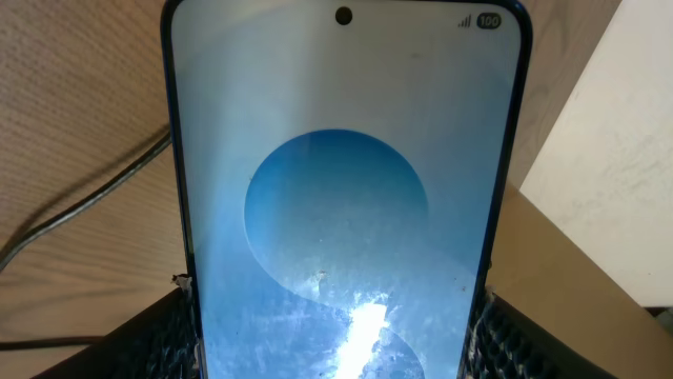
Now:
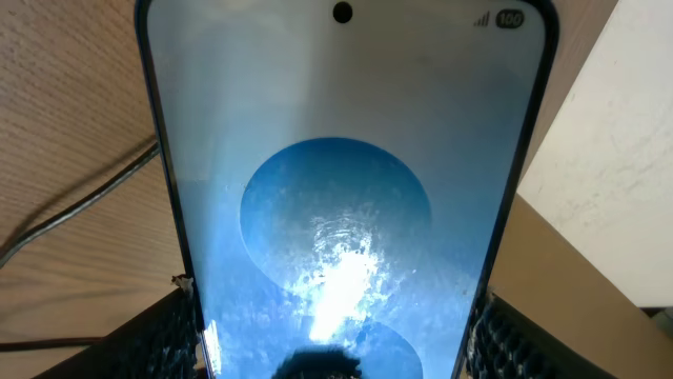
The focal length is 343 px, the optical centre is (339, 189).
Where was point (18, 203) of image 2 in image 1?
[21, 202]
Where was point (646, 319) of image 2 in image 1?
[650, 319]
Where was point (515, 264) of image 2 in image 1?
[518, 264]
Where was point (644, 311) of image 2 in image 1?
[648, 310]
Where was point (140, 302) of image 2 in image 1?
[143, 301]
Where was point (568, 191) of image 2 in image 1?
[571, 190]
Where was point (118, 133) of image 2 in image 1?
[120, 131]
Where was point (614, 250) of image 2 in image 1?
[618, 249]
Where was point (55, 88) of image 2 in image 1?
[57, 87]
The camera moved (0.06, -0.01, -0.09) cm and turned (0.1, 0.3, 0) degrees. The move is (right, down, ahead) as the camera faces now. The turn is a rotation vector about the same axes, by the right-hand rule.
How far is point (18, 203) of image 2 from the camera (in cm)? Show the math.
Same point in image 1: (21, 202)
Lens distortion: small
Corrected for the turn = (21, 202) rotated by (-0.1, -0.3, 0) degrees = (18, 203)
Parallax in x = 18 − 18 = 0 px, too small to triangulate
Estimated depth ≈ 16.3 cm
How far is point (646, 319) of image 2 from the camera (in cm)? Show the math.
Same point in image 1: (650, 319)
Lens distortion: small
Corrected for the turn = (650, 319) rotated by (-0.1, -0.3, 0) degrees = (647, 319)
Parallax in x = 647 − 646 = 1 px, too small to triangulate
Estimated depth ≈ 70.2 cm
